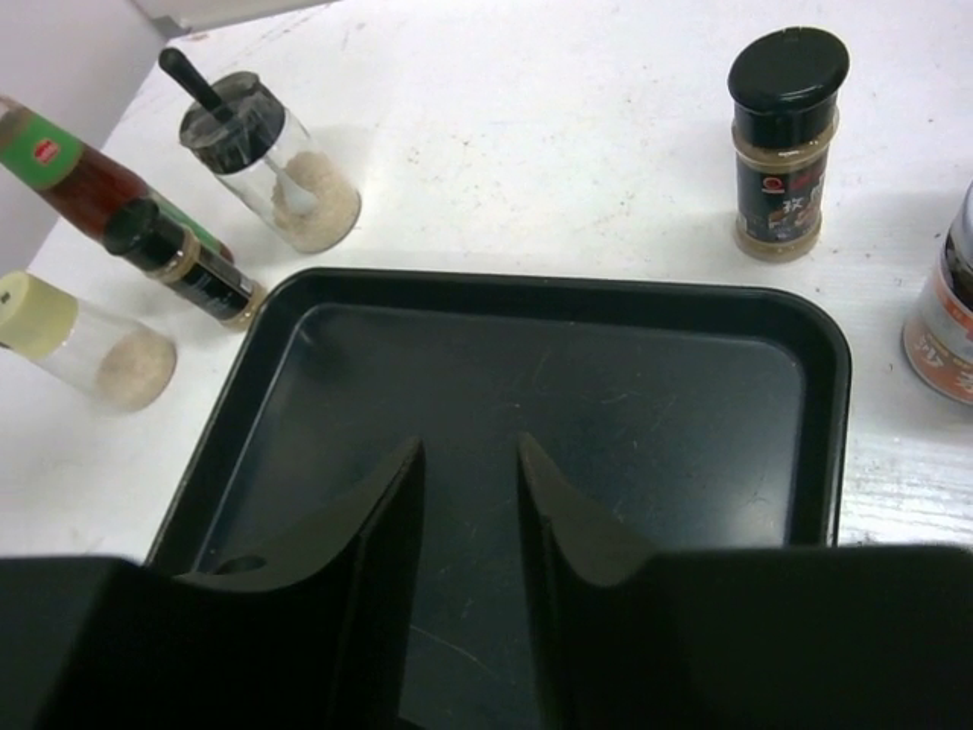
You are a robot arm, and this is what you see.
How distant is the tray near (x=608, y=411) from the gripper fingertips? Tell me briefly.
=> Right now, the tray near (x=608, y=411) is 0.166 meters from the gripper tips.
